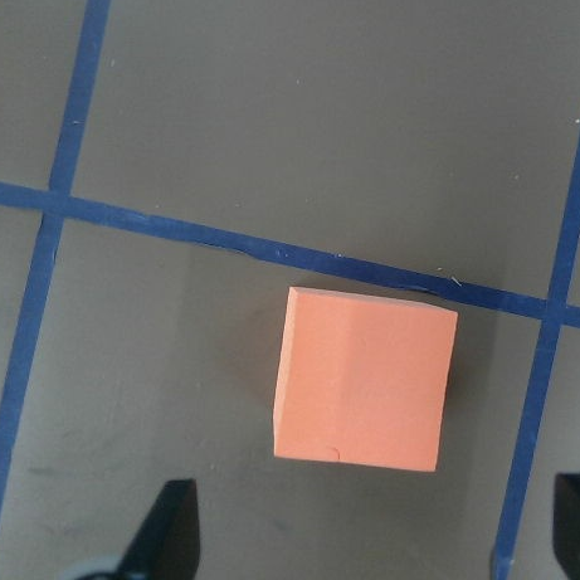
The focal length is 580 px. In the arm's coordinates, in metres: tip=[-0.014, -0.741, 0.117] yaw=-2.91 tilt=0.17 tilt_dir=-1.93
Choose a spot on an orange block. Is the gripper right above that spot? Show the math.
Orange block: pixel (364, 379)
Where the gripper would land: (349, 445)
Offset right in the image ≈ 0.006 m
Offset up in the image ≈ 0.024 m
Image right, in the arm's axes = (cos(yaw), sin(yaw)) = (cos(-2.91), sin(-2.91)) = (-0.973, -0.230)
Image up, in the arm's axes = (-sin(yaw), cos(yaw)) = (0.230, -0.973)
Move = offset right · image right + offset up · image up = 0.006 · (-0.973, -0.230) + 0.024 · (0.230, -0.973) = (0.000, -0.025) m
Target = tip + move = (-0.014, -0.741) + (0.000, -0.025) = (-0.014, -0.766) m
Distance to move = √(0.000² + (-0.025)²) = 0.025 m
Lined up (within 0.02 m)? 0.025 ≥ 0.02, so no
